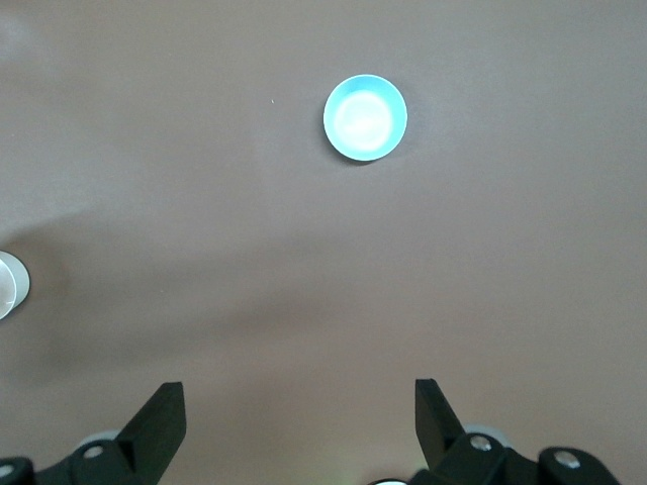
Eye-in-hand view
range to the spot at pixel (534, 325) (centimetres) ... 64.6
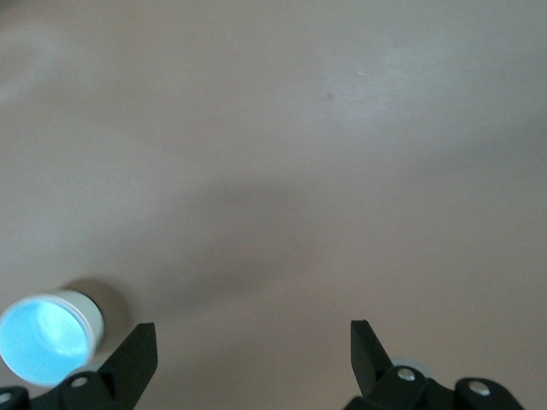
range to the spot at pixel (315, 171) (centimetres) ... 42.7
